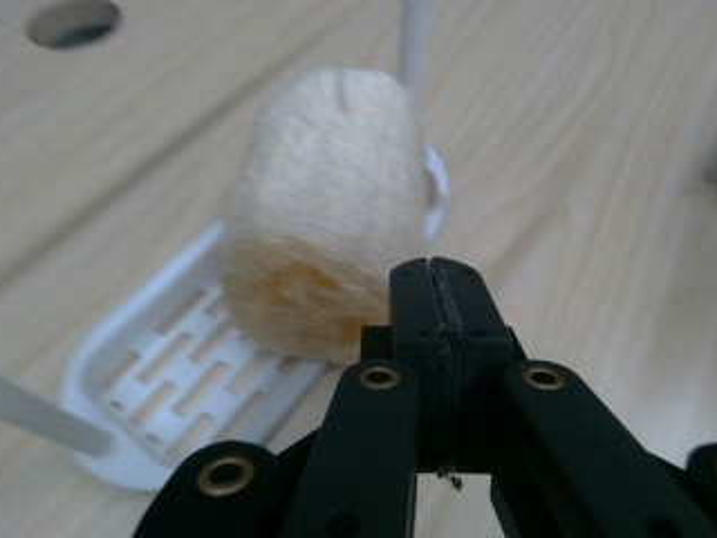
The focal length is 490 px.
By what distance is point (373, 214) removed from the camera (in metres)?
0.142

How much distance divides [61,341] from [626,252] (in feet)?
0.746

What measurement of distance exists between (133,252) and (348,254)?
0.112 m

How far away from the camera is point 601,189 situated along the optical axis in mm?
219

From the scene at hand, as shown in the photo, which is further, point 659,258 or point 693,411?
point 659,258

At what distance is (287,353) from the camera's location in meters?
0.170

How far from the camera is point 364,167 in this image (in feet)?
0.478

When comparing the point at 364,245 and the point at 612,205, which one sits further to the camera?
the point at 612,205

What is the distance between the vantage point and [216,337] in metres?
0.182

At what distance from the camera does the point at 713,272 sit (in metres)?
0.195

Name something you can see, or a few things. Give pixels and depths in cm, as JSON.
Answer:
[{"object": "white slotted rack", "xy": [164, 375], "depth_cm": 17.5}, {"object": "cream fuzzy roll", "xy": [326, 211], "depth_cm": 13.8}]

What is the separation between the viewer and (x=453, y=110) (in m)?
0.248

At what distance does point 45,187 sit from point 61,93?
63mm

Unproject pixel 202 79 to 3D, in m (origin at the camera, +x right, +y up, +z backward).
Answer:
(-0.081, 0.099, -0.258)

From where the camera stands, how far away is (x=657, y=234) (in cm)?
20.5

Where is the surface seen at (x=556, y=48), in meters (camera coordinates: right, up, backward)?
(0.114, 0.127, -0.272)

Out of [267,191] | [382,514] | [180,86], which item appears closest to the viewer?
[382,514]

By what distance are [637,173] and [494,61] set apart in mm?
100
